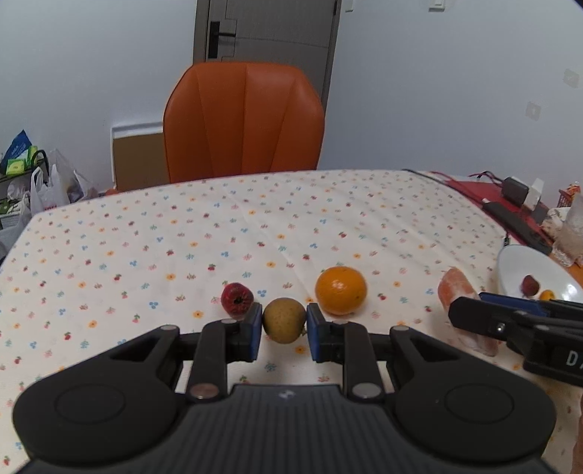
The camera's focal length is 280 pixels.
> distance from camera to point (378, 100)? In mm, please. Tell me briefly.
Close to 1288 millimeters.
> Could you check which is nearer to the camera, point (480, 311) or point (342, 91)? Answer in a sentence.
It's point (480, 311).
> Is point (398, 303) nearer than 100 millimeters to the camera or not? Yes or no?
no
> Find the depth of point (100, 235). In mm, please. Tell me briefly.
255 millimeters from the camera.
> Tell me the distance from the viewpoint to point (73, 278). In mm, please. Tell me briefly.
201 millimeters.
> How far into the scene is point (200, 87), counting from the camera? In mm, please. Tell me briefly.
711 millimeters from the camera.
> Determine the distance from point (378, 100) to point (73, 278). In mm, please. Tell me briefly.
Looks like 1483 millimeters.
